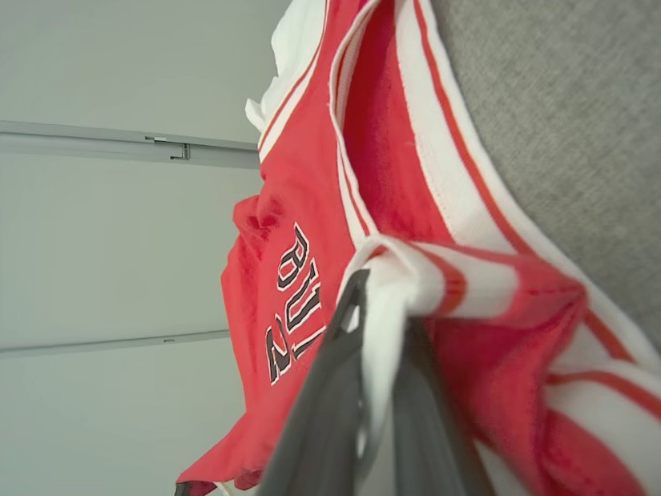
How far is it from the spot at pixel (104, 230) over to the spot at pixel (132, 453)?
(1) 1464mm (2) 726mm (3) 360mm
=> (2)
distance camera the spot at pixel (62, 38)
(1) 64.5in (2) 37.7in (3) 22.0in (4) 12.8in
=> (3)
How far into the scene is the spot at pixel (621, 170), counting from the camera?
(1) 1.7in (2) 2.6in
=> (2)
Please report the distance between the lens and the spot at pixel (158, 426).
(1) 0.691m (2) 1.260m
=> (2)
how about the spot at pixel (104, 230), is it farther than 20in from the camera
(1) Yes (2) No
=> (1)
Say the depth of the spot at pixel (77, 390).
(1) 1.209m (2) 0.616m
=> (1)
